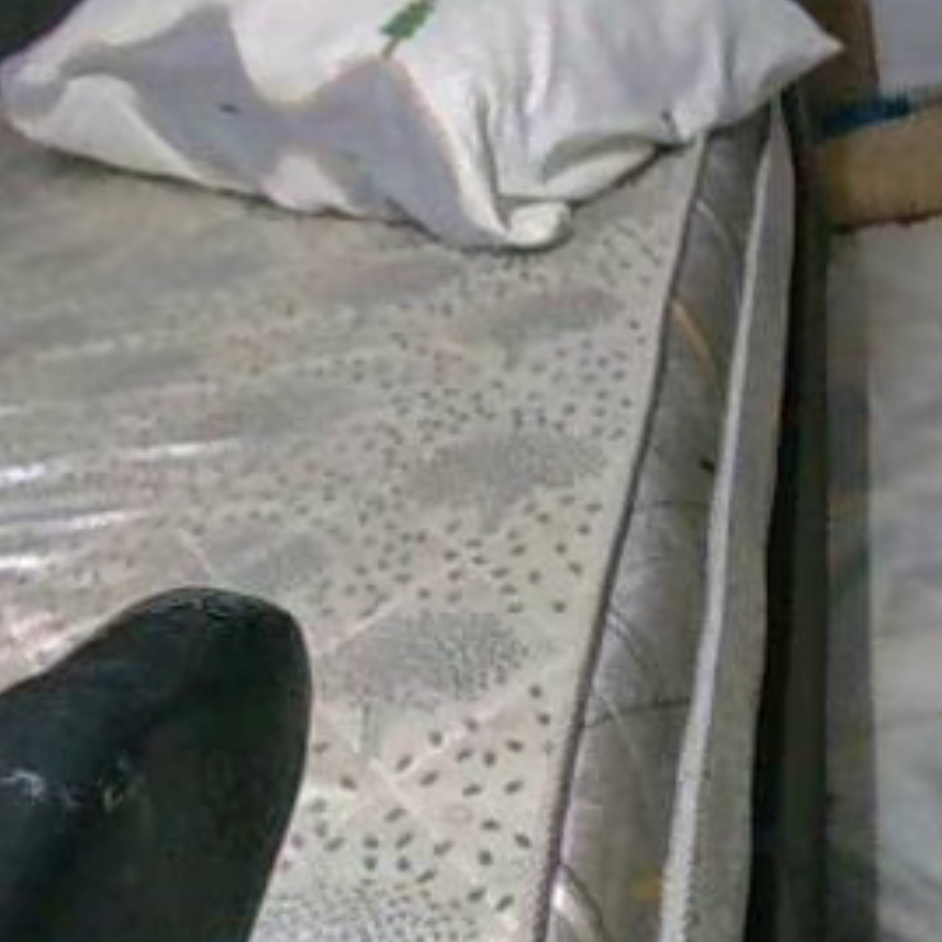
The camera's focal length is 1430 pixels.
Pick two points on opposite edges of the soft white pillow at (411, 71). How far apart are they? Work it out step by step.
True size ≈ 67.6 cm
Opposite edges: (1, 71), (807, 71)
Size in the image = 807 - 1 = 806 px
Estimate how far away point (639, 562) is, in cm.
66.8
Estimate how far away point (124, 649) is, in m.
0.085
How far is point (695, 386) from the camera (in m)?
0.801
